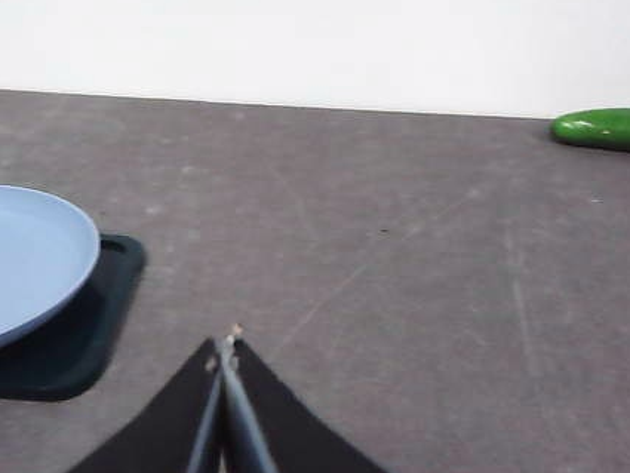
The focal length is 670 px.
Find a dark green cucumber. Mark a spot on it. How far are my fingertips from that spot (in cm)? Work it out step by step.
Where the fingertips would meet: at (229, 386), depth ~ 12.3 cm
Dark green cucumber: at (621, 129), depth ~ 67.7 cm
Forward = object depth - fingertip depth = 67.7 - 12.3 = 55.4 cm
Right of the fingertips ~ 40.0 cm
Down from the fingertips ~ -12.7 cm
Straight-line distance = sqrt(forward**2 + right**2 + down**2) = sqrt(55.4**2 + 40.0**2 + (-12.7)**2) = 69.5 cm
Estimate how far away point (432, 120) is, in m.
0.758
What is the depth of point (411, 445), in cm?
33.8
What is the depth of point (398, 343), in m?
0.409
